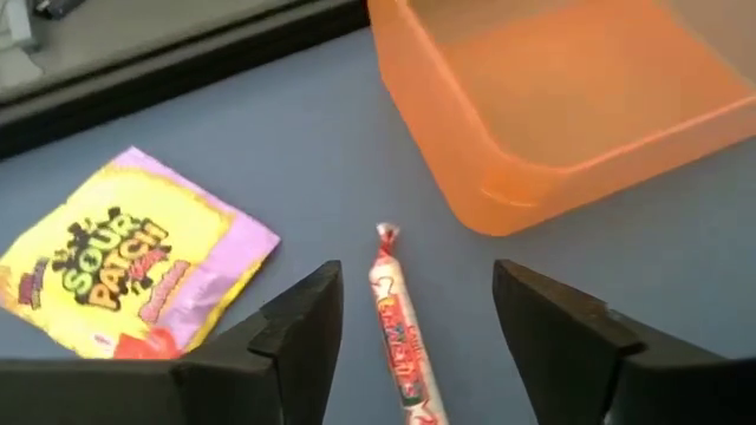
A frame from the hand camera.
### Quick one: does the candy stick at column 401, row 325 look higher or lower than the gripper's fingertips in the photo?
Lower.

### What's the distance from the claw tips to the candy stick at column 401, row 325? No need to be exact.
29mm.

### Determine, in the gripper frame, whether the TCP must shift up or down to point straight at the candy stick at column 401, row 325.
Down.

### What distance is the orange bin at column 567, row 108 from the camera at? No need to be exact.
179mm.

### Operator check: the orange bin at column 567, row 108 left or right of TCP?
Right.

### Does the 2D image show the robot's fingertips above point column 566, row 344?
Yes.

